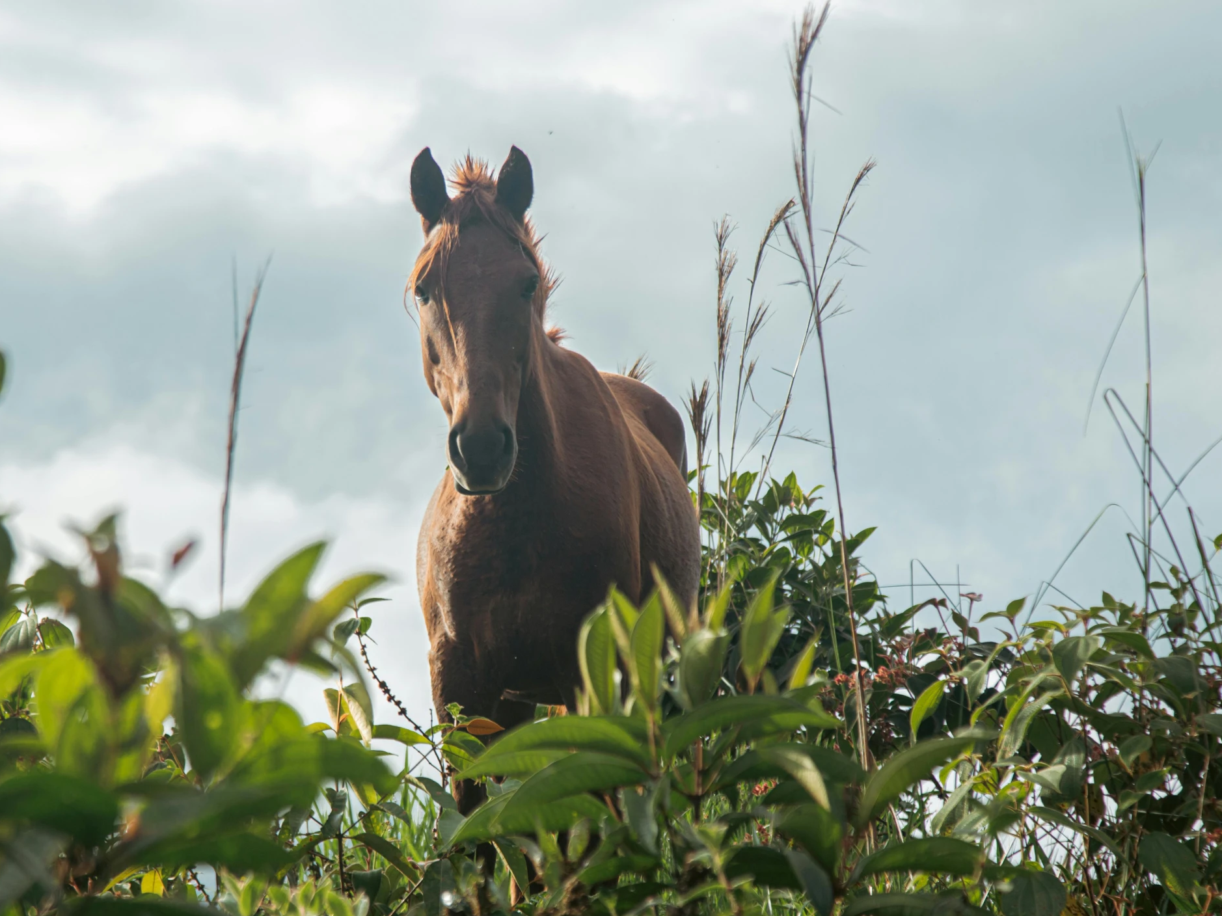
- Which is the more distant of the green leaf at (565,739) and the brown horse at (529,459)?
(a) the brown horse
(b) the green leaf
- a
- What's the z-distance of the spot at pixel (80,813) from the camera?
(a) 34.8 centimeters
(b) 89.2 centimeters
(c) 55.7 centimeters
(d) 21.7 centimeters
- b
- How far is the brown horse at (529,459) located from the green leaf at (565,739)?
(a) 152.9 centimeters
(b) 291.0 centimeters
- a
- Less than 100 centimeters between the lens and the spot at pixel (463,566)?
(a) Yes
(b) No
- b
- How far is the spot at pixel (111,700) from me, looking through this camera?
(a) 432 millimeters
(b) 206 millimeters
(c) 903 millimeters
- c
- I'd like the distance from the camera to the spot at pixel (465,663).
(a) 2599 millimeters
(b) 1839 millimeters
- a
